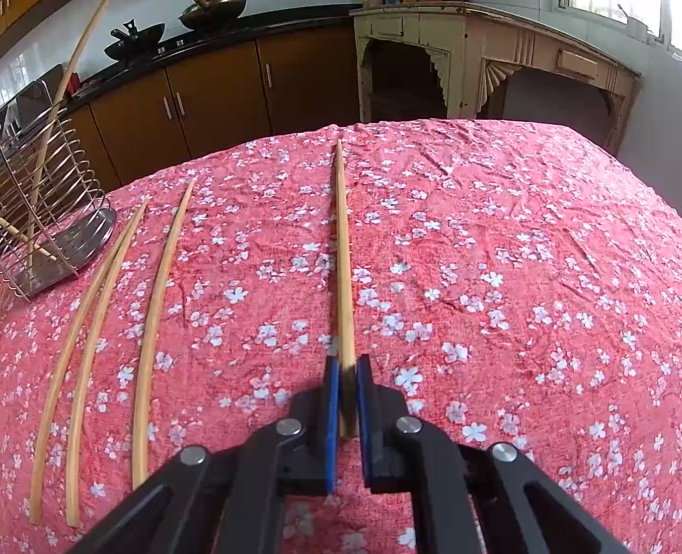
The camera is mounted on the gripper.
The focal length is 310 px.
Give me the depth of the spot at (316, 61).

about 103.2 cm

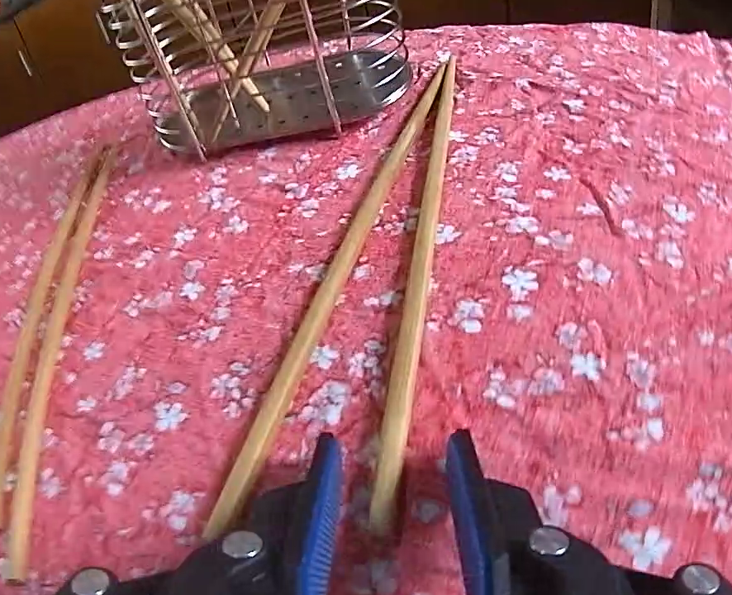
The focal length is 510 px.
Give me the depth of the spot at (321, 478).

about 9.8 cm

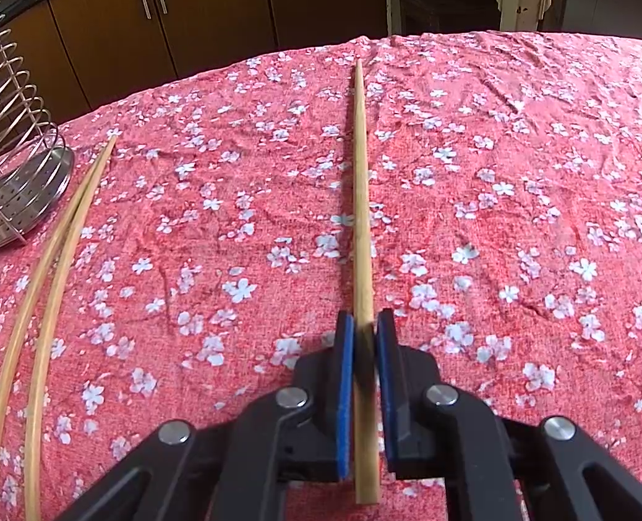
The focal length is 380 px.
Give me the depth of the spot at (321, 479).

about 6.7 cm

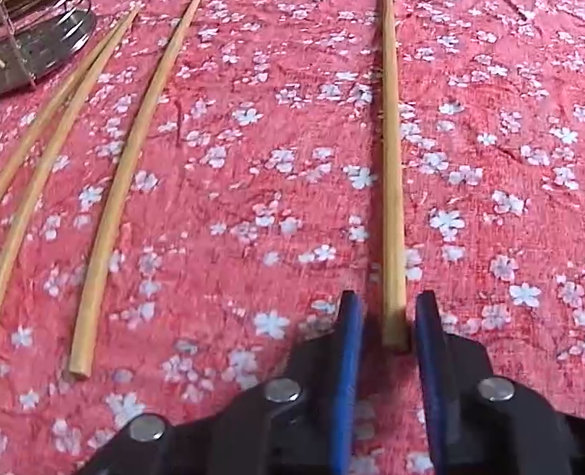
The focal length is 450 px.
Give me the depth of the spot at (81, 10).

about 25.1 cm

